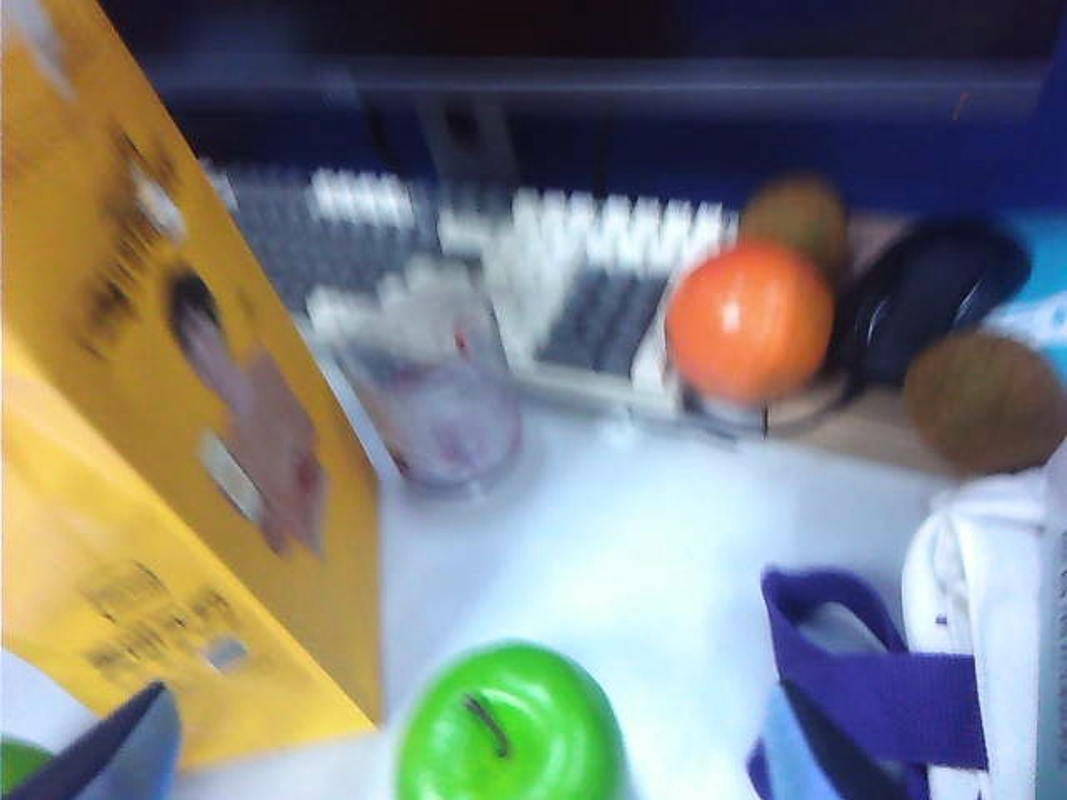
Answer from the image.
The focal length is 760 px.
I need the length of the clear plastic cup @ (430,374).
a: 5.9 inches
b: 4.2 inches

b: 4.2 inches

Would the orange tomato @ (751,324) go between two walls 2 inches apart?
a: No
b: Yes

a: No

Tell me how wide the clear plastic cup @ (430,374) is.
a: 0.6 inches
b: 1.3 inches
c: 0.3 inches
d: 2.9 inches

d: 2.9 inches

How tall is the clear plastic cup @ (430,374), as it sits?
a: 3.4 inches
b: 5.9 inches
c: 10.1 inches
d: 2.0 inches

a: 3.4 inches

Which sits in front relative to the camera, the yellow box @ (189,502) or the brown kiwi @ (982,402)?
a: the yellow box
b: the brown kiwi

a: the yellow box

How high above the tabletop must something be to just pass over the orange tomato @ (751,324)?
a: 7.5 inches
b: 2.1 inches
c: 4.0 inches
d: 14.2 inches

c: 4.0 inches

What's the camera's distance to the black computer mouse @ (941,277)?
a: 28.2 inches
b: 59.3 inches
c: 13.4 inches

c: 13.4 inches

